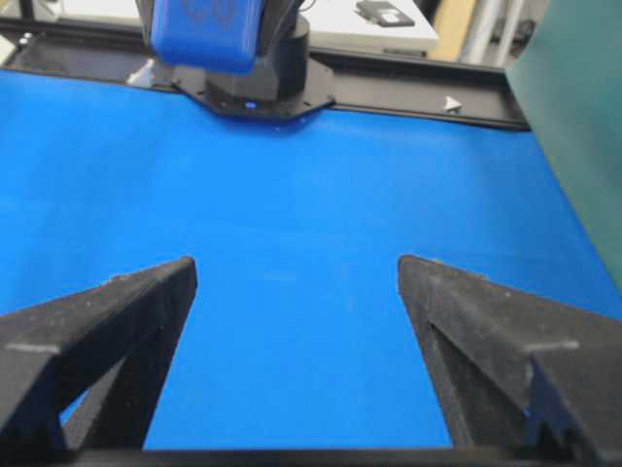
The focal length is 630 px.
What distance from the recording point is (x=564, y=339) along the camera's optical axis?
90 mm

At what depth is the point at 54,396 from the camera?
0.282 ft

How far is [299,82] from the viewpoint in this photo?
75.2 centimetres

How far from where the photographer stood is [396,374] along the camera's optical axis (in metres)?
0.479

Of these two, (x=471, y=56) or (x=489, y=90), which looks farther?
(x=471, y=56)

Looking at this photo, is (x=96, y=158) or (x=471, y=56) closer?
(x=96, y=158)

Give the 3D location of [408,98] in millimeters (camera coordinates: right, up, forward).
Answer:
(134, 188, 829)

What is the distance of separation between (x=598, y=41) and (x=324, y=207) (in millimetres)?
364

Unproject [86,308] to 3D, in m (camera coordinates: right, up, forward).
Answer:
(-0.037, -0.011, 0.108)

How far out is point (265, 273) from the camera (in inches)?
21.32

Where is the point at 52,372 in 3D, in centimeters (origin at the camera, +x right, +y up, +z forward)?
(-3.4, -1.8, 8.5)

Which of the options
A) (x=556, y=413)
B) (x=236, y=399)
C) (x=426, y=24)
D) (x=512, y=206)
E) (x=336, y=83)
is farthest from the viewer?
(x=426, y=24)

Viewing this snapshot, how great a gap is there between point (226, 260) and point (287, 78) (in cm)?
28.1

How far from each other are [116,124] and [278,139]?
17.7 centimetres

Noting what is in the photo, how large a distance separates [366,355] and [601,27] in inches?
18.69

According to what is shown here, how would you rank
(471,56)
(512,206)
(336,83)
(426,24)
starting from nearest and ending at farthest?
(512,206), (336,83), (426,24), (471,56)

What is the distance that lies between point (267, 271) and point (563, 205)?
349mm

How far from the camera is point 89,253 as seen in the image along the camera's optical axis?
530 millimetres

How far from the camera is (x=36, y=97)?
0.701m

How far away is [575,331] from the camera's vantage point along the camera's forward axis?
9.3 centimetres

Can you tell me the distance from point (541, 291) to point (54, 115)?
1.732ft

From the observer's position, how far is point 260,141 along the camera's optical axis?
27.53 inches
